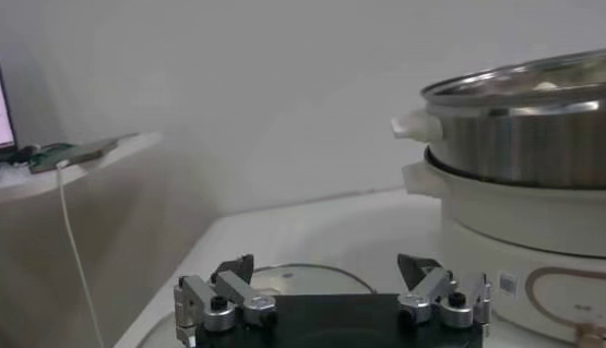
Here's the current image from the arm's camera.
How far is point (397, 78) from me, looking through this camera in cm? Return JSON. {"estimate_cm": 68.1}
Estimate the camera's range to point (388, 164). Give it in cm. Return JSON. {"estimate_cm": 73.3}
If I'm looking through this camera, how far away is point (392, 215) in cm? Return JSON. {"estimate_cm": 62.8}
